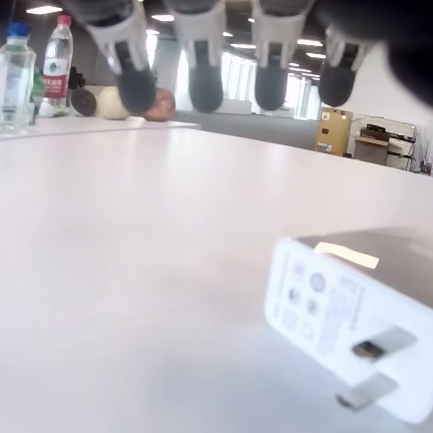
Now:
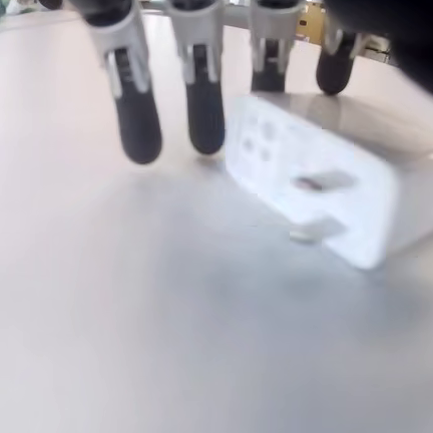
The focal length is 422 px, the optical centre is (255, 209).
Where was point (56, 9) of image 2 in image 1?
[90, 116]
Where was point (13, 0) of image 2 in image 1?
[45, 101]
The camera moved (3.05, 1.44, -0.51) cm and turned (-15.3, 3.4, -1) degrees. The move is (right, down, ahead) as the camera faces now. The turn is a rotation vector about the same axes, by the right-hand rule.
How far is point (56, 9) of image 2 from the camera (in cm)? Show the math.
In image 1: (90, 116)
Lens distortion: too large to triangulate
Depth by eye ≈ 66.4 cm
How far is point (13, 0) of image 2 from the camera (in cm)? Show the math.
In image 1: (45, 101)
Lens distortion: too large to triangulate
Depth by eye ≈ 65.2 cm
